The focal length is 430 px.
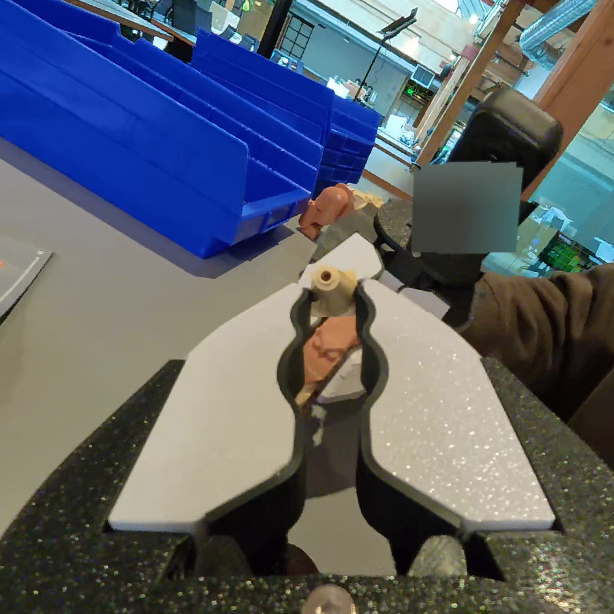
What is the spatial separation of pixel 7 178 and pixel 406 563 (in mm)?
364

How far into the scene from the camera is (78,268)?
0.918ft

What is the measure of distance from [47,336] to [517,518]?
0.227 meters

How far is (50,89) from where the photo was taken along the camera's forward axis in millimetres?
343

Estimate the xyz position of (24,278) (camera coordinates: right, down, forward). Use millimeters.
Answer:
(-151, -14, 244)

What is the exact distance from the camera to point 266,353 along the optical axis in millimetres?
97

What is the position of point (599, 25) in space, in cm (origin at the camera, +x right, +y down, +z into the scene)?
(98.1, -93.2, 141.0)

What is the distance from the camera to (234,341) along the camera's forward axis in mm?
102

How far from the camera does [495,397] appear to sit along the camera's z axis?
0.082m

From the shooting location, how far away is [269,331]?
0.341ft

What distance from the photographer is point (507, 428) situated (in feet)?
0.247

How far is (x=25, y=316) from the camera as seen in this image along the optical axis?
22.7 centimetres

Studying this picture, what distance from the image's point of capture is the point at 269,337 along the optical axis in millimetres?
103

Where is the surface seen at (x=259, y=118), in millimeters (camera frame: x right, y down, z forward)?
(-53, -213, 505)
